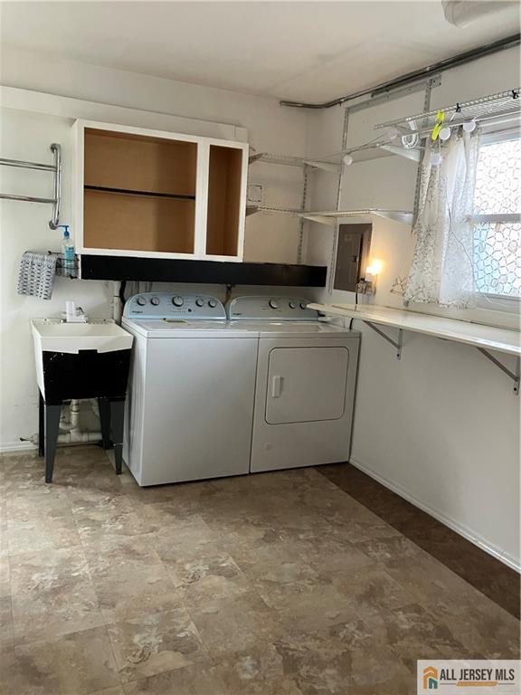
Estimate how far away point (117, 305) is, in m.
3.569
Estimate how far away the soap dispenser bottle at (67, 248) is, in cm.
328.9
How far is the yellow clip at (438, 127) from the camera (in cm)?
250.2
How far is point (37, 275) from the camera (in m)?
3.229
